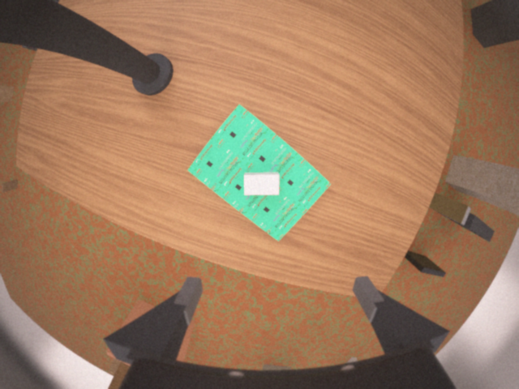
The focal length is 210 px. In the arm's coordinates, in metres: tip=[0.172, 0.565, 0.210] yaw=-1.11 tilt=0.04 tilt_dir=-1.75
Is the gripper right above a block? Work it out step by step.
Block: at (261, 183)
Spot straight below the gripper: (263, 185)
Offset right in the picture ~ -0.004 m
Offset up in the picture ~ 0.003 m
Picture right, in the arm's axes = (cos(yaw), sin(yaw)) = (cos(-1.11), sin(-1.11)) = (0.445, -0.896)
Picture up, in the arm's axes = (-sin(yaw), cos(yaw)) = (0.896, 0.445)
Move = offset right * picture right + offset up * picture up = -0.004 * (0.445, -0.896) + 0.003 * (0.896, 0.445) = (0.001, 0.005) m
New position = tip + move = (0.172, 0.565) + (0.001, 0.005) = (0.173, 0.570) m
Length of the move = sqrt(0.001**2 + 0.005**2) = 0.005 m
Lined up (within 0.02 m)? 0.005 < 0.02, so yes
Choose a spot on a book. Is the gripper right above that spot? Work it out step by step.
Book: at (258, 155)
Spot straight below the gripper: (263, 185)
Offset right in the picture ~ -0.010 m
Offset up in the picture ~ 0.051 m
Picture right, in the arm's axes = (cos(yaw), sin(yaw)) = (cos(-1.11), sin(-1.11)) = (0.445, -0.896)
Picture up, in the arm's axes = (-sin(yaw), cos(yaw)) = (0.896, 0.445)
Move = offset right * picture right + offset up * picture up = -0.010 * (0.445, -0.896) + 0.051 * (0.896, 0.445) = (0.041, 0.032) m
New position = tip + move = (0.172, 0.565) + (0.041, 0.032) = (0.213, 0.597) m
Length of the move = sqrt(0.041**2 + 0.032**2) = 0.052 m
Lined up (within 0.02 m)? 0.052 >= 0.02, so no
